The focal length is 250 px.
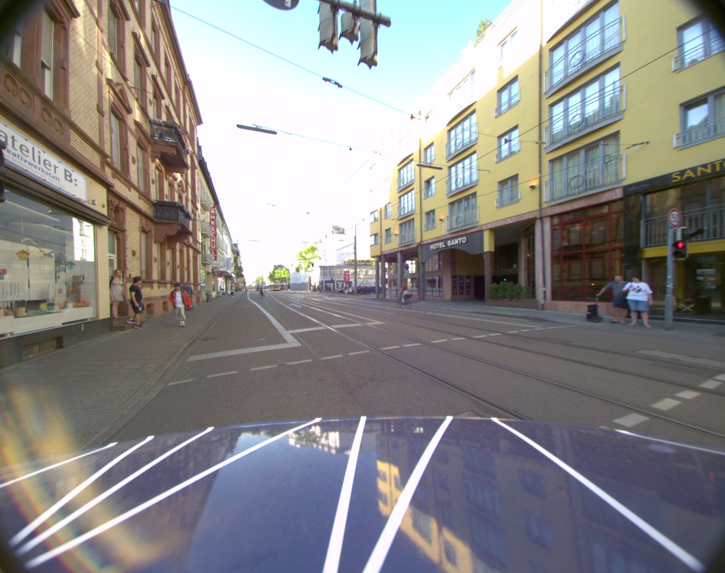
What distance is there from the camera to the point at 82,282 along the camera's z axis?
696 centimetres

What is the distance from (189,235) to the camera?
1462 centimetres

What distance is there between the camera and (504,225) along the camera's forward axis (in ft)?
49.2

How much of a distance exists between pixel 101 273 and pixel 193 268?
567 inches

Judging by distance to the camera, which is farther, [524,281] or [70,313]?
[524,281]

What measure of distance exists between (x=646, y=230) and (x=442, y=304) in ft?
37.1

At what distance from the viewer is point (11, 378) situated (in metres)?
4.37

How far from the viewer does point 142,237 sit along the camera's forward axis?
11.4 meters

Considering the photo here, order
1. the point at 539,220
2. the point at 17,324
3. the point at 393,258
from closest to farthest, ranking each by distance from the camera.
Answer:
the point at 17,324, the point at 539,220, the point at 393,258

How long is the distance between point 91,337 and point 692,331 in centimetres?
1794

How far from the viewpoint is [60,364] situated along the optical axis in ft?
17.2

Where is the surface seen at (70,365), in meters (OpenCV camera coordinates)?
(-6.02, 1.55, 5.23)

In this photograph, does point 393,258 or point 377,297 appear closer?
point 377,297

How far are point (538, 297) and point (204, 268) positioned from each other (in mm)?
28868

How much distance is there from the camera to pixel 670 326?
9.01m

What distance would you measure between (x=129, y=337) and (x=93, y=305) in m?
1.48

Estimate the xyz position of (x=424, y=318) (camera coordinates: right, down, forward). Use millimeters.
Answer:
(2913, 1418, 12234)

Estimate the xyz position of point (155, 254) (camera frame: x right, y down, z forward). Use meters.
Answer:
(-10.15, -1.68, 12.40)

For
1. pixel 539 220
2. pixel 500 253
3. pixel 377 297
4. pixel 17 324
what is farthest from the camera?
pixel 377 297

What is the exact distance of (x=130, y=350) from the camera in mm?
6516

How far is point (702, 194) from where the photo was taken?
28.5ft

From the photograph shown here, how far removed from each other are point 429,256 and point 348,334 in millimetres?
14764

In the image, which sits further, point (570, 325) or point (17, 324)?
point (570, 325)
